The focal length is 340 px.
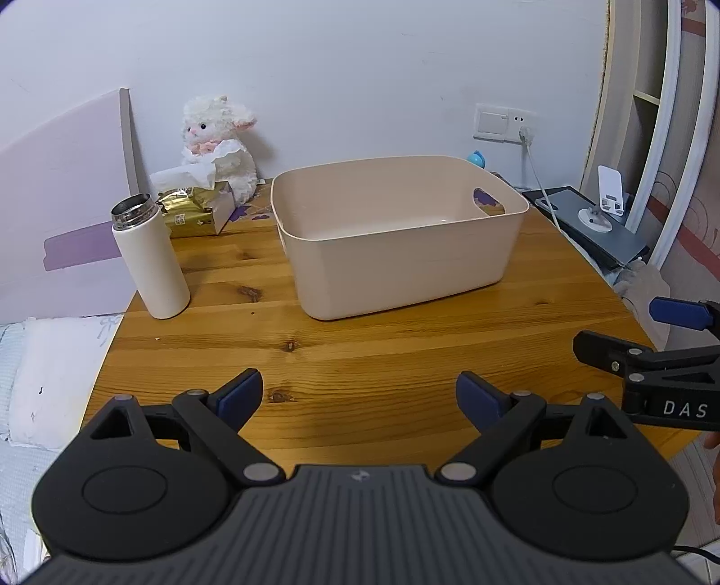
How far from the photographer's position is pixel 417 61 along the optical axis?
0.58 m

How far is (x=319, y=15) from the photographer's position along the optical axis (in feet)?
1.63

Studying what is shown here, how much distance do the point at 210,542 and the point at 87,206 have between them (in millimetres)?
865

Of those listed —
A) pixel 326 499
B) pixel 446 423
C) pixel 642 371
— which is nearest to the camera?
pixel 326 499

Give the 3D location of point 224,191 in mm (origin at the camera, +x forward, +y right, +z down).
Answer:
(552, -249, -186)

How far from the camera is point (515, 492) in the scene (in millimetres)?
50

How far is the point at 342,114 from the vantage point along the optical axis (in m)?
0.65

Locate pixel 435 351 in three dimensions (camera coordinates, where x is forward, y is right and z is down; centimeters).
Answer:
(35.1, 7.9, 6.1)

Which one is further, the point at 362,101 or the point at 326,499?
the point at 362,101

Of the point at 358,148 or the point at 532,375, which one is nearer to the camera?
the point at 532,375

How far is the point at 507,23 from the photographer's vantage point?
0.52 m

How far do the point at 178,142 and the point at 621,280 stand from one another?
1.02 metres

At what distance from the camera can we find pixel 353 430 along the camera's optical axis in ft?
0.93

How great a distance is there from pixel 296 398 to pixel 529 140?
2.579 feet

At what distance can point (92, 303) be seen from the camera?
698 mm

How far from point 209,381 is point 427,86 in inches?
27.37

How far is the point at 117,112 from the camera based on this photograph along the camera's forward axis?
499 mm

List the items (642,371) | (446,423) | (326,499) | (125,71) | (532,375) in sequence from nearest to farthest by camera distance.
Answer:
(326,499) → (642,371) → (446,423) → (532,375) → (125,71)

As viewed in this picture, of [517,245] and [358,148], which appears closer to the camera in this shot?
[517,245]

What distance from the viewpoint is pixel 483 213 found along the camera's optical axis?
46.6 cm

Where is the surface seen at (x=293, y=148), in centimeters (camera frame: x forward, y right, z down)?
(68.7, -15.3, -32.4)

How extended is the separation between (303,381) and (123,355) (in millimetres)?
240

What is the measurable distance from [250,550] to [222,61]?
2.502ft
